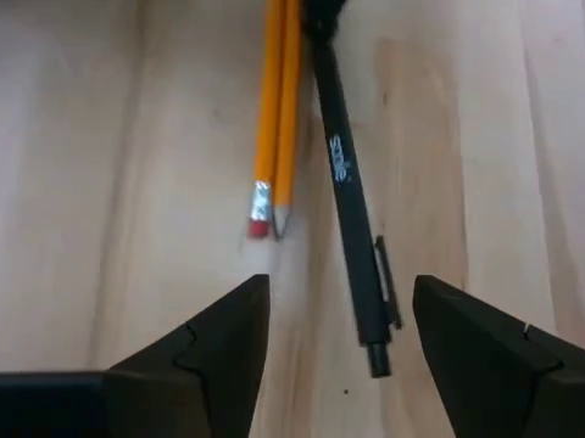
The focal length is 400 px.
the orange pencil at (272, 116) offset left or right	25 millimetres to the left
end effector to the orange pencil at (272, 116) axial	70 millimetres
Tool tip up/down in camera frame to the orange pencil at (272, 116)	Up
